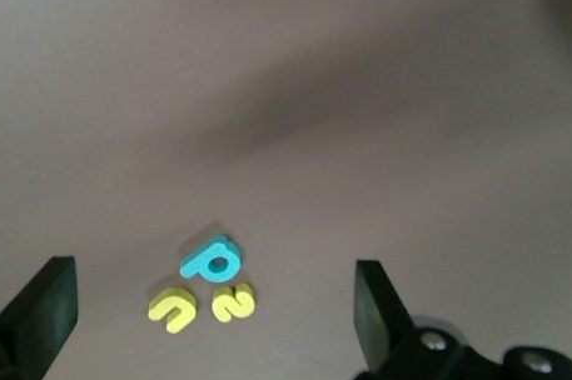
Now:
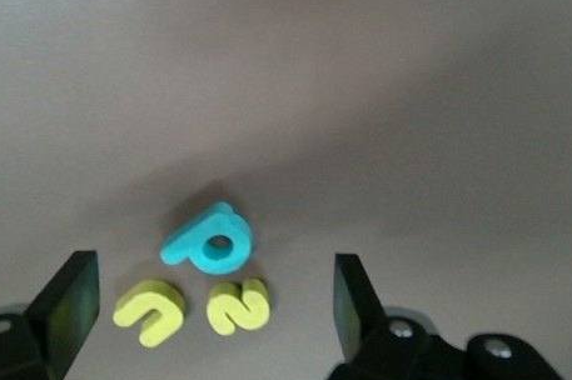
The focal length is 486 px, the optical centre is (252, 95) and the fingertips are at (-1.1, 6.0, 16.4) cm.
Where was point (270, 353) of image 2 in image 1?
[256, 332]
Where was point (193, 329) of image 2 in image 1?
[202, 319]
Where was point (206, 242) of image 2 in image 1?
[210, 262]
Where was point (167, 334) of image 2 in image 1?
[185, 323]
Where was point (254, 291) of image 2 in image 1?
[243, 292]
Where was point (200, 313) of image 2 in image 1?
[207, 308]
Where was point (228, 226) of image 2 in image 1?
[224, 251]
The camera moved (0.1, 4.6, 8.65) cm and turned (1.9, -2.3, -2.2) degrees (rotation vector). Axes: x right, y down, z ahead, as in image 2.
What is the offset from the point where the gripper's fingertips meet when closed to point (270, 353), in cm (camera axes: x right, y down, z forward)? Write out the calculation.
Match in image 1: (256, 332)
Lens distortion: small
With the camera's turn undone = (256, 332) rotated by (-1.9, 2.3, 2.2) degrees = (266, 353)
Shift in x = 266 − 270 = -4 px, too small to triangulate
Depth ≈ 20.7 cm
Right of the camera = (x − centre x) × depth ÷ focal length = (270 − 252) × 20.7 ÷ 486 = 0.8 cm
Down from the camera = (y − centre y) × depth ÷ focal length = (353 − 95) × 20.7 ÷ 486 = 11.0 cm
From the fingertips = (right, down, depth) − fingertips = (0.8, 11.0, 20.7) − (-1.1, 6.0, 16.4) = (1.9, 5.0, 4.3) cm
Would the fingertips close on that exact spot? no
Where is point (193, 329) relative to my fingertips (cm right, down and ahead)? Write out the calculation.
Match in image 1: (202, 319)
Lens distortion: small
With the camera's turn undone = (202, 319) rotated by (-1.9, 2.3, 2.2) degrees = (212, 336)
Shift in x = 212 − 193 = 19 px
Pixels from centre = 212 − 252 = -40 px
Depth = (focal length × move right − pixels from centre × move ahead) ÷ shift = (486 × 0.1 − (-40) × 8.65) ÷ 19 = (48.6 − (-346)) ÷ 19 = 394.6 ÷ 19 = 20.8 cm
Right of the camera = (x − centre x) × depth ÷ focal length = (193 − 252) × 20.8 ÷ 486 = -2.5 cm
Down from the camera = (y − centre y) × depth ÷ focal length = (329 − 95) × 20.8 ÷ 486 = 10.0 cm
From the fingertips = (right, down, depth) − fingertips = (-2.5, 10.0, 20.8) − (-1.1, 6.0, 16.4) = (-1.4, 4.0, 4.4) cm
Would the fingertips close on that exact spot? no
